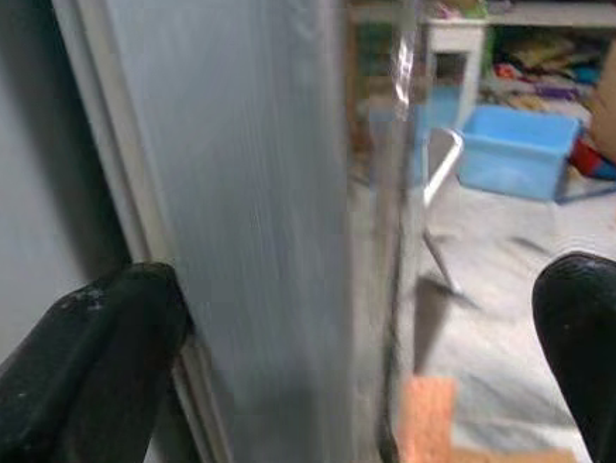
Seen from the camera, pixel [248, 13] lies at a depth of 68 mm.
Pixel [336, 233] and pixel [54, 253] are 48 mm apart.
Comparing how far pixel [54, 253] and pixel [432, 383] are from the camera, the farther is pixel [432, 383].
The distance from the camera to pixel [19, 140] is 87 mm.
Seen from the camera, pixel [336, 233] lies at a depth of 82 mm.
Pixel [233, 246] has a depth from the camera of 85 mm.
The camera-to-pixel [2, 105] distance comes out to 84 mm.
